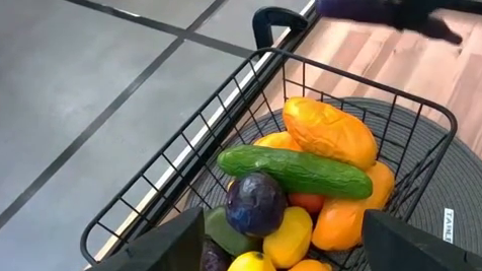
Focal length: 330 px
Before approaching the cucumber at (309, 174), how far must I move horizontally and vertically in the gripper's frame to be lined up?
right 4 cm / down 6 cm
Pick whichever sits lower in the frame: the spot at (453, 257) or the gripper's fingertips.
the spot at (453, 257)
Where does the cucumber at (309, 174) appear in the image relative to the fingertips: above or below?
above
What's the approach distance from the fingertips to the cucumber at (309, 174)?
21 cm
